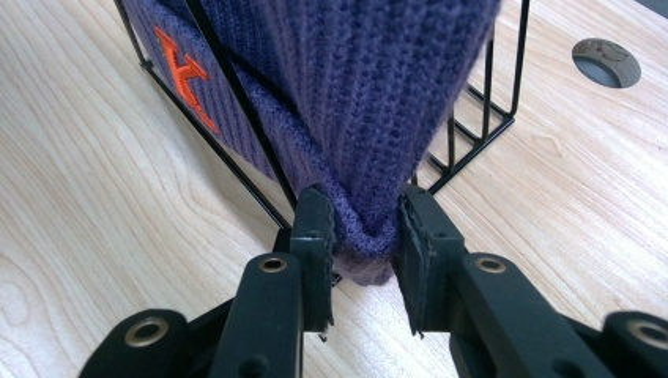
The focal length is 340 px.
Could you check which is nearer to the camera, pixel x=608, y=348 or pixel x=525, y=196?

Pixel x=608, y=348

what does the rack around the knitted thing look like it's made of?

it looks like thin metal wire.

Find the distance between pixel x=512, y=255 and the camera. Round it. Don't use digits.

Eighteen centimetres

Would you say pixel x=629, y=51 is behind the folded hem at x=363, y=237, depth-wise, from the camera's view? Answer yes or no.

Yes

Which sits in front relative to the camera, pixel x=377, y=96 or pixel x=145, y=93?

Pixel x=377, y=96

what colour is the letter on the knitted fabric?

orange-red

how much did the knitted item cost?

i can't tell its price from the photo.

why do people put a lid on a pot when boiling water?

a lid keeps the heat in so the water boils faster.

